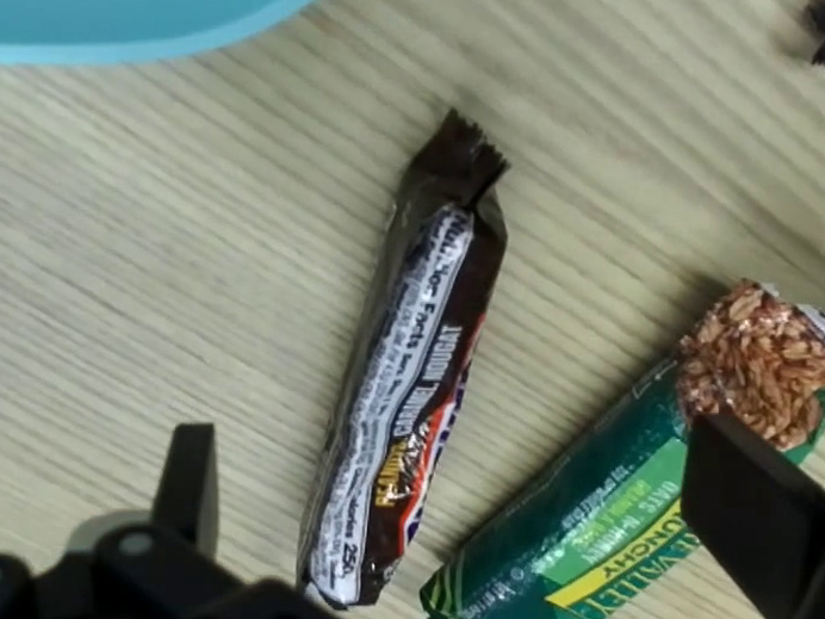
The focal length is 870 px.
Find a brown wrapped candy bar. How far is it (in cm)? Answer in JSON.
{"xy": [405, 388], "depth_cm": 20.4}
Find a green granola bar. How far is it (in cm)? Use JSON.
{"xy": [580, 521], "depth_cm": 22.6}
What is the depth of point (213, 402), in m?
0.24
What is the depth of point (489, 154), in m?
0.19
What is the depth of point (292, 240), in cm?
21.6
